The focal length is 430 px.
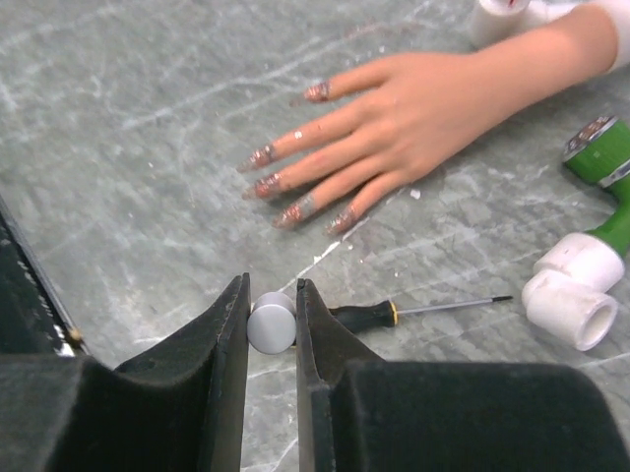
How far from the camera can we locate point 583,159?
0.280m

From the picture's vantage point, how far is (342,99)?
1.093 feet

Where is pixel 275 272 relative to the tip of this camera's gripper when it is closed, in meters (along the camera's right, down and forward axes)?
(-0.015, 0.008, 0.156)

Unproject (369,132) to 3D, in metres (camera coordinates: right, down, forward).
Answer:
(0.036, -0.069, 0.288)

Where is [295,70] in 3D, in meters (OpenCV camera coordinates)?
(-0.016, -0.137, 0.351)

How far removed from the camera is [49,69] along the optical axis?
380 mm

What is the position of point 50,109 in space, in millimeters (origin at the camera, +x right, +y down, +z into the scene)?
(-237, -113, 366)

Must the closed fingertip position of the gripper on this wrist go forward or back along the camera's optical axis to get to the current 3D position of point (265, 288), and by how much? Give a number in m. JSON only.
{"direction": "forward", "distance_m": 0.154}

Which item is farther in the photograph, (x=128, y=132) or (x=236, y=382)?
(x=128, y=132)

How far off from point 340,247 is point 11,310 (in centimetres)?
25.6

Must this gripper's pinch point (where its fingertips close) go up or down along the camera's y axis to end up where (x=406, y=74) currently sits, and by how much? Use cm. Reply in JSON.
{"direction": "up", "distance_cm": 12.6}

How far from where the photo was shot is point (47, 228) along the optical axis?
333mm

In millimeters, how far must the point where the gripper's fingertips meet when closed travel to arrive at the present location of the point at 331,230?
158

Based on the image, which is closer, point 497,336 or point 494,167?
point 497,336

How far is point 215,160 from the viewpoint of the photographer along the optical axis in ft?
1.099

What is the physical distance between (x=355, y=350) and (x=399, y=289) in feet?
0.705

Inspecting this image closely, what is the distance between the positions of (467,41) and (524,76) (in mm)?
87

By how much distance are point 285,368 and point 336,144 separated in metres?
0.156

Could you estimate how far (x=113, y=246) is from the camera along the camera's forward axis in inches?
12.72

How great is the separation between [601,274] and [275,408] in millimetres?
212

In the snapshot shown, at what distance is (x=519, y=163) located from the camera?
0.310m

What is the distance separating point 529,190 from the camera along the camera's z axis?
0.304 meters

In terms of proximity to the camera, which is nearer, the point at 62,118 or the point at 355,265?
the point at 355,265

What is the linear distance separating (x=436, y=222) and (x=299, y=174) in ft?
0.333

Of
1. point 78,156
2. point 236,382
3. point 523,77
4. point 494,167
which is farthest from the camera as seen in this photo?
point 78,156

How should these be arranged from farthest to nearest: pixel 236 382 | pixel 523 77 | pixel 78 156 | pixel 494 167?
pixel 78 156, pixel 494 167, pixel 523 77, pixel 236 382

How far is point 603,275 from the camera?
0.818 ft
